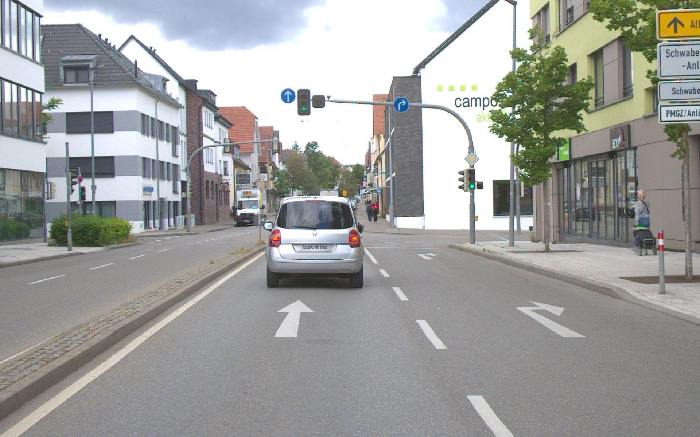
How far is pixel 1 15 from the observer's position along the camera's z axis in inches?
2008

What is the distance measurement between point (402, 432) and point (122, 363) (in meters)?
4.16

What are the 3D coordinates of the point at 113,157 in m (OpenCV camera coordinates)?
(-14.52, -3.48, 77.47)

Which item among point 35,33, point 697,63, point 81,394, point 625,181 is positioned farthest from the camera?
point 35,33

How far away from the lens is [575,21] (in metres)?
46.6

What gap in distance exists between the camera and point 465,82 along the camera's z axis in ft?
256

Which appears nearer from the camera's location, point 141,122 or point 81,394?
point 81,394

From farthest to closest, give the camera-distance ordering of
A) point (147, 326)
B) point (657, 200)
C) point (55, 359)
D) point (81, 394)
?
point (657, 200)
point (147, 326)
point (55, 359)
point (81, 394)

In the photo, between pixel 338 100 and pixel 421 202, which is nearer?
pixel 338 100

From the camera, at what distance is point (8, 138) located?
5103 centimetres

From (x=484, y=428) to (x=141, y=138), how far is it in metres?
70.6

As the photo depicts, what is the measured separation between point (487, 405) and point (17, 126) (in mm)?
46096

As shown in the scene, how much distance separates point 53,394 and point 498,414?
341cm

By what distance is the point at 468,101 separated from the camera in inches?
3077

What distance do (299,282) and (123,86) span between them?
58929mm

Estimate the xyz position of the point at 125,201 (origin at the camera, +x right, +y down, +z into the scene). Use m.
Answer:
(-13.81, -0.77, 77.52)

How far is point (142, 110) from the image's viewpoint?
7750 cm

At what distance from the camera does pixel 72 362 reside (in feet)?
35.3

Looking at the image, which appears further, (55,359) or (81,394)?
(55,359)

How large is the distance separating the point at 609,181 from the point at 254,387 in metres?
32.3

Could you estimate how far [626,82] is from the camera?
3775 cm

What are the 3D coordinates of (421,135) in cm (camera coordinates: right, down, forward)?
(464, -489, 7842)

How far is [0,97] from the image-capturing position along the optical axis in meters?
51.3
